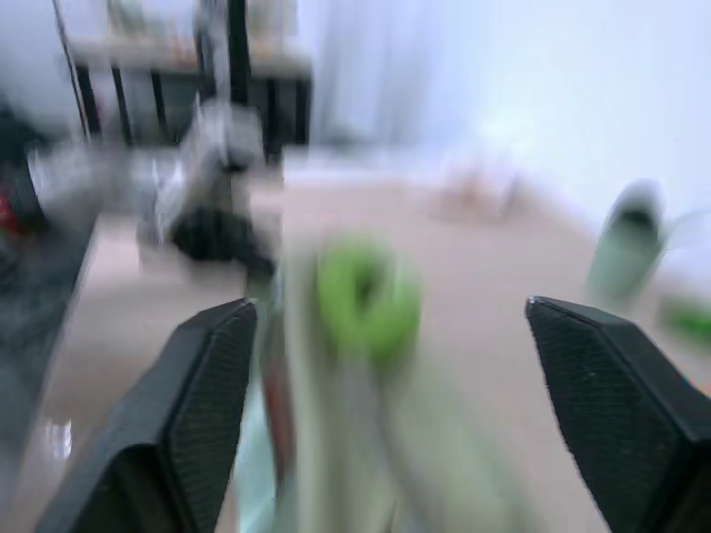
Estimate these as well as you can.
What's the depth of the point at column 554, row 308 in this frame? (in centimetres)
Looks like 9.2 centimetres.

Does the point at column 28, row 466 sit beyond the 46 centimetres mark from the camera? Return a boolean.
False

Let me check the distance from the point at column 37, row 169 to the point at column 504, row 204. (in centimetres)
Estimated: 62.3 centimetres.

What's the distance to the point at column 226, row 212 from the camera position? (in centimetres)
It's about 33.9 centimetres away.

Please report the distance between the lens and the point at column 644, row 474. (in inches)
Roughly 2.5 inches from the viewpoint.

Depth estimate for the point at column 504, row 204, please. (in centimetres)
Roughly 71.3 centimetres from the viewpoint.

